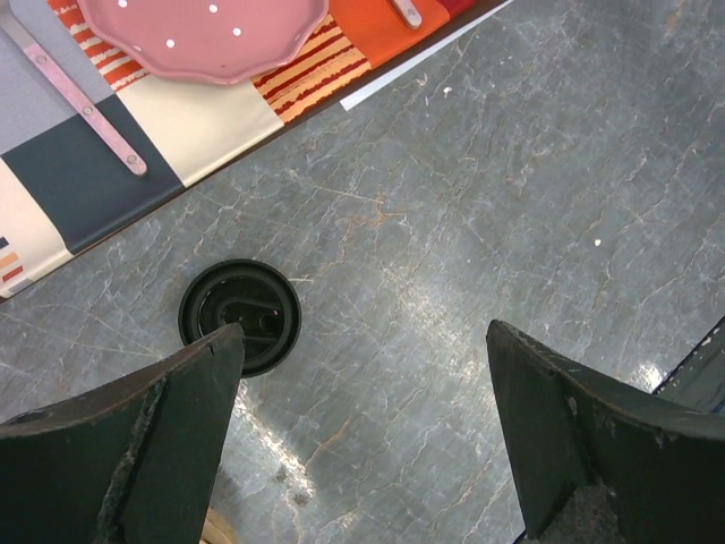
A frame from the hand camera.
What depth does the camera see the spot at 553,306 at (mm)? The depth is 412 mm.
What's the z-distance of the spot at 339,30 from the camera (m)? 0.379 m.
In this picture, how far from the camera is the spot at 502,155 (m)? Close to 0.410 m.
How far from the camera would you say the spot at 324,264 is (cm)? It's about 36.8 cm away.
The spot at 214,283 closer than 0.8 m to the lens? yep
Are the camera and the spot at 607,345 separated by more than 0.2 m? yep
